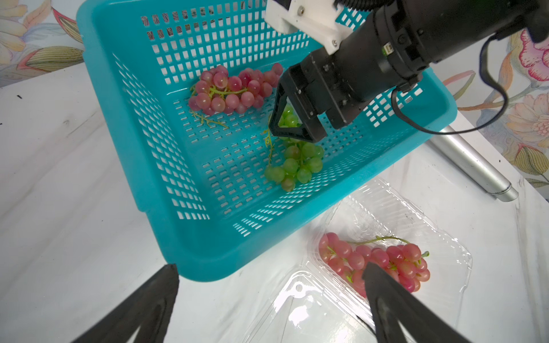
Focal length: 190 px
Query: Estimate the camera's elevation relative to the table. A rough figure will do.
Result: The camera is at 25cm.
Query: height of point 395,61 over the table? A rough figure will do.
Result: It's 17cm up.
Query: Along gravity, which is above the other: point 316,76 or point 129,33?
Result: It's point 316,76.
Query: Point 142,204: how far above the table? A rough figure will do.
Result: Its height is 10cm.
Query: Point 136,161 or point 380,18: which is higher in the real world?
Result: Point 380,18 is higher.
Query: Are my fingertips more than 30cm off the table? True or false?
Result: False
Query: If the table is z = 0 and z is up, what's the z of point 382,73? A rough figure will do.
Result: Its height is 16cm.
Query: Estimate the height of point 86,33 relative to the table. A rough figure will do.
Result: It's 10cm up.
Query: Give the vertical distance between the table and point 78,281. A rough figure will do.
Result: Its height is 0cm.
